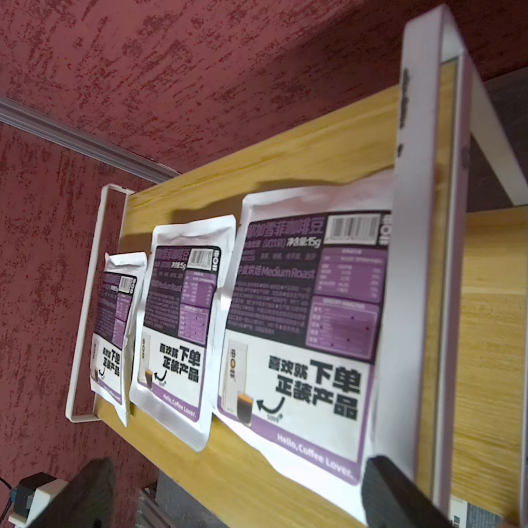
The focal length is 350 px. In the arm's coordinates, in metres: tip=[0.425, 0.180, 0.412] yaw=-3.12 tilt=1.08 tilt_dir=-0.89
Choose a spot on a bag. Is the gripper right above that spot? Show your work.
Bag: at (178, 350)
Going straight down, the gripper lands at: (334, 461)
Offset right in the picture ≈ -0.107 m
Offset up in the picture ≈ 0.046 m
Picture right, in the arm's axes = (cos(yaw), sin(yaw)) = (cos(-3.12), sin(-3.12)) = (-1.000, -0.022)
Picture up, in the arm's axes = (-sin(yaw), cos(yaw)) = (0.022, -1.000)
Move = offset right × picture right + offset up × picture up = -0.107 × (-1.000, -0.022) + 0.046 × (0.022, -1.000) = (0.108, -0.044) m
Goal = tip + move = (0.425, 0.180) + (0.108, -0.044) = (0.533, 0.136) m
Length of the move = √(0.108² + (-0.044)²) = 0.117 m
Lined up (within 0.02 m)? 0.117 ≥ 0.02, so no
